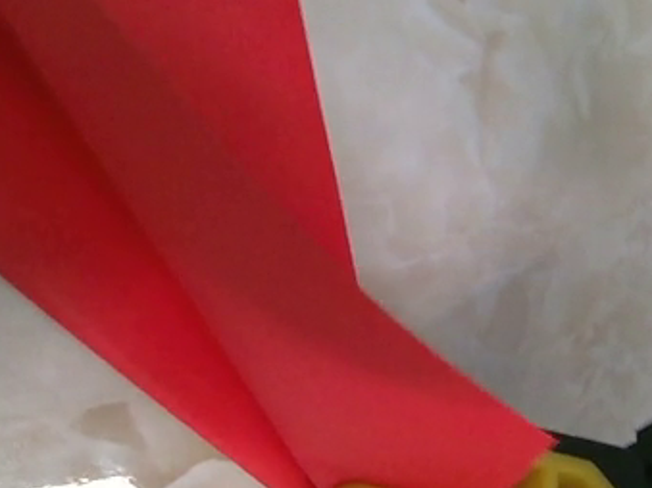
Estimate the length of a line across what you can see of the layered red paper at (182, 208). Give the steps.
Actual span ~ 6.4 cm
Opposite edges: (80, 336), (306, 55)
Span in pixels = sqrt((306 - 80)**2 + (336 - 55)**2) = 361 px
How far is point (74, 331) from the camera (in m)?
0.121
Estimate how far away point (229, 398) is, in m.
0.145
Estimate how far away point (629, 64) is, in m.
0.237
